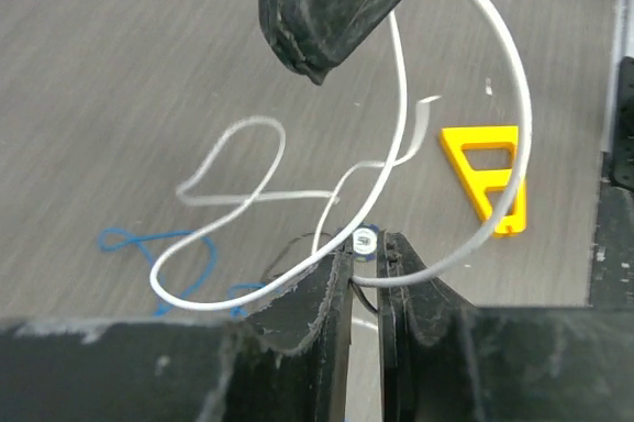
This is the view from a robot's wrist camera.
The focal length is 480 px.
Check whether the yellow triangle lies right of the TCP.
[A] No
[B] Yes
B
The yellow triangle: how far in front of the fingers, along the direction the hand points?
[A] 11 inches
[B] 3 inches
[C] 6 inches
A
